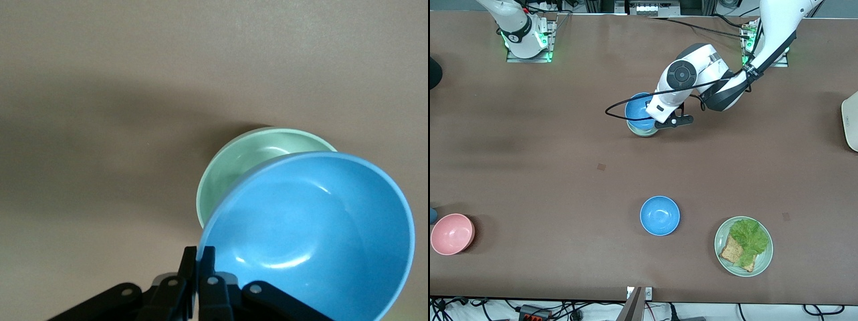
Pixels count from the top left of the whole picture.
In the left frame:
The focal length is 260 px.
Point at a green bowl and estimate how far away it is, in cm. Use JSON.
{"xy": [244, 164], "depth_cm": 24.5}
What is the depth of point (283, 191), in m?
0.179
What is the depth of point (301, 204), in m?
0.183
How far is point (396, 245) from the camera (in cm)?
16.0
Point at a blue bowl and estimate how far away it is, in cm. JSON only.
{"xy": [314, 234], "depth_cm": 19.0}
